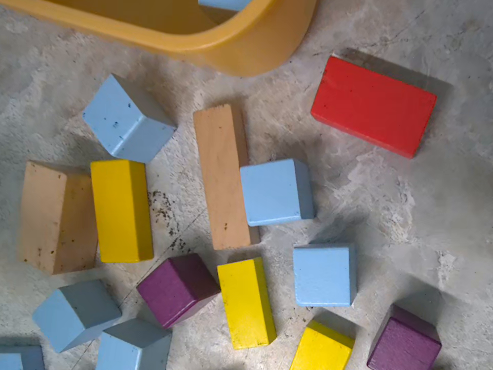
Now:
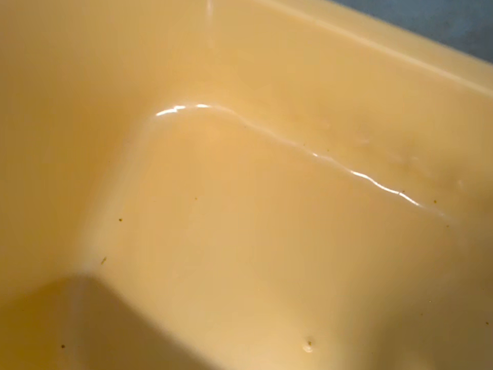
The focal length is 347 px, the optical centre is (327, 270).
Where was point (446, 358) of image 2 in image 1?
out of view
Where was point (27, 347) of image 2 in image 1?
out of view
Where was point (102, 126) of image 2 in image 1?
out of view
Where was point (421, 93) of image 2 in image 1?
out of view
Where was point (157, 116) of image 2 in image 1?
out of view
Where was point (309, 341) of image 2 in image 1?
out of view
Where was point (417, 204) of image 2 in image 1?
out of view
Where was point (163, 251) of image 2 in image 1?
out of view
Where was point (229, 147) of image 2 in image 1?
out of view
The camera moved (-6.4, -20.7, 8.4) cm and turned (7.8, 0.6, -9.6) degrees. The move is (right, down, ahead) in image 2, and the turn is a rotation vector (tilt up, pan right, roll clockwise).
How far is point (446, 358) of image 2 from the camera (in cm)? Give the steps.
In image 1: out of view, so can't triangulate
Estimated depth ≈ 12.7 cm
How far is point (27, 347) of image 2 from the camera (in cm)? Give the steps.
In image 1: out of view, so can't triangulate
Estimated depth ≈ 14.3 cm
